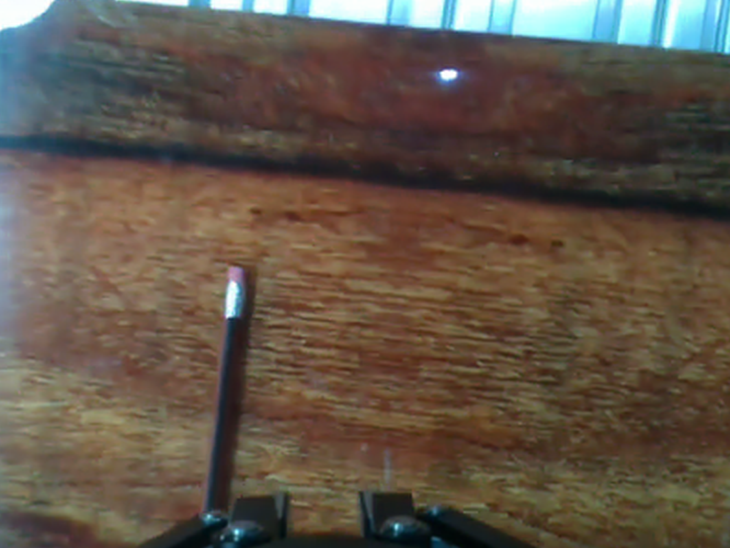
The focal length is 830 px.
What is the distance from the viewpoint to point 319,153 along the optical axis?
330 mm

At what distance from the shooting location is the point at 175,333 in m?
0.336

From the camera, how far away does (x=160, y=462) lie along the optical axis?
337 mm

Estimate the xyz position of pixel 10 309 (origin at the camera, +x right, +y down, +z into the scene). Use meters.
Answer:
(-0.147, 0.015, 0.339)

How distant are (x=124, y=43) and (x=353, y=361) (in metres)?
0.158

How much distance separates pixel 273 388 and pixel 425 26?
156 mm

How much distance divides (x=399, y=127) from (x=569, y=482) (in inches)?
6.08

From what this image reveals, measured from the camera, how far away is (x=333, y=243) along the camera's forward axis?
1.085 ft

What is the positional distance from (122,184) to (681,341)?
22.9cm

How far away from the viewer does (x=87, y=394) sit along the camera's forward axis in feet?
1.110

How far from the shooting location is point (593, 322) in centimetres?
32.7

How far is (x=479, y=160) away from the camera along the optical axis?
32.7 centimetres

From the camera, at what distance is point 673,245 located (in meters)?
0.325

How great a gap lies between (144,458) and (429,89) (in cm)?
18.8

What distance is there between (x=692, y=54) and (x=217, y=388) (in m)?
0.226

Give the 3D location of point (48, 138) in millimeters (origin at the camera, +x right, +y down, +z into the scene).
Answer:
(-129, -55, 337)

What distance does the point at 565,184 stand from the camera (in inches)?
12.82

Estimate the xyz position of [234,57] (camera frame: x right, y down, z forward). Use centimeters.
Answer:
(-5.2, -8.6, 33.1)
